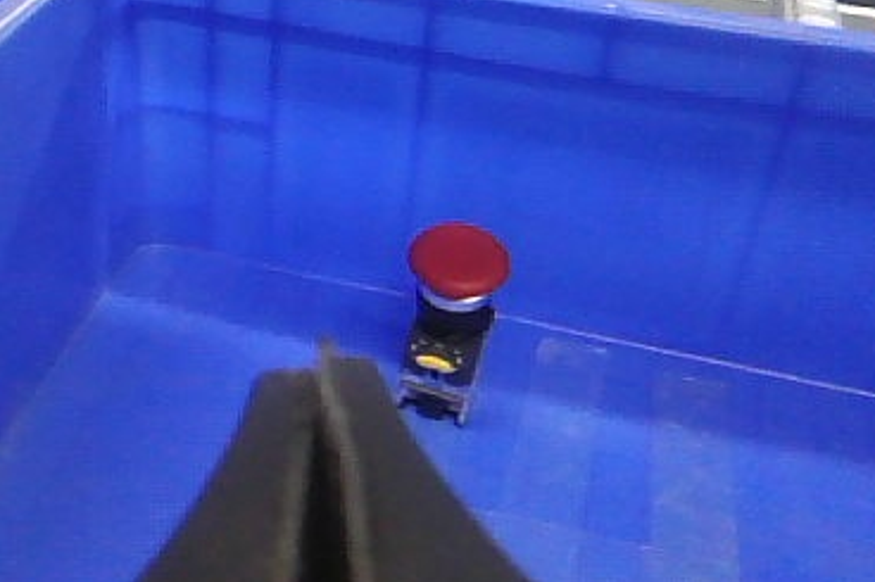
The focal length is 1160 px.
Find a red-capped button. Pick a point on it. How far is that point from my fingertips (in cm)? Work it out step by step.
Where the fingertips would meet: at (318, 450), depth ≈ 11.7 cm
Red-capped button: at (457, 260), depth ≈ 41.9 cm
Forward = object depth − fingertip depth = 41.9 − 11.7 = 30.2 cm
Right of the fingertips ≈ 5.2 cm
Down from the fingertips ≈ 1.3 cm
Straight-line distance = √(forward² + right² + down²) = √(30.2² + 5.2² + 1.3²) = 30.7 cm
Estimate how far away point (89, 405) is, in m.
0.442
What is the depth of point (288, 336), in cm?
47.9
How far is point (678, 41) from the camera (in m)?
0.410
